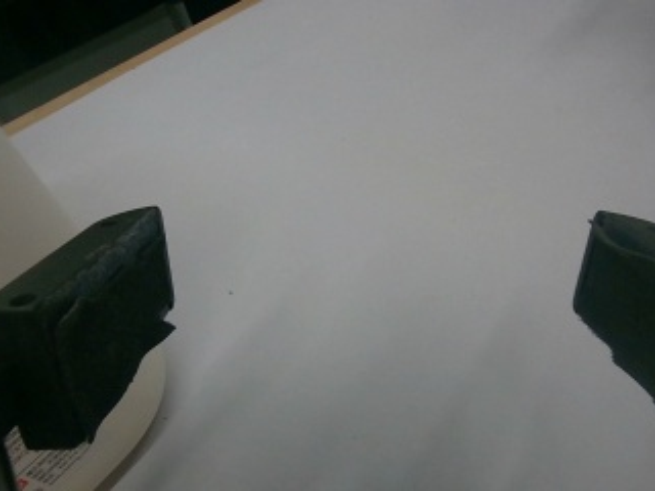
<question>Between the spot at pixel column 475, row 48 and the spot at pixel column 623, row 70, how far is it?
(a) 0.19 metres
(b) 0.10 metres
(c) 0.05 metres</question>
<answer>(b)</answer>
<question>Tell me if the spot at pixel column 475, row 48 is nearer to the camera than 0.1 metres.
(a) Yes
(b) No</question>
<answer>(b)</answer>
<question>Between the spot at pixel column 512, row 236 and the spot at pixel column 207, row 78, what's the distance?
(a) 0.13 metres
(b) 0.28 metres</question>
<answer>(b)</answer>
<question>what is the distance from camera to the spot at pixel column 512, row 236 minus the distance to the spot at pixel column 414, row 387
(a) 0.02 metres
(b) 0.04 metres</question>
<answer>(b)</answer>
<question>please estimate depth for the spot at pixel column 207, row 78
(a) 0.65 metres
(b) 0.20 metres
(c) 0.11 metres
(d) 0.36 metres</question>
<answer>(d)</answer>
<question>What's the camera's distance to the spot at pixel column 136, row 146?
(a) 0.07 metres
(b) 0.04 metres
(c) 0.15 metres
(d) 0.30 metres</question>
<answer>(d)</answer>
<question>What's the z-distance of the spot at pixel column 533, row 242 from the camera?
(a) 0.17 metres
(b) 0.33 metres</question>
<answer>(a)</answer>
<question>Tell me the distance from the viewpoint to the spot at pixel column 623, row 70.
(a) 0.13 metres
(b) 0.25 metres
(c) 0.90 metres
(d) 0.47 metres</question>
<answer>(b)</answer>
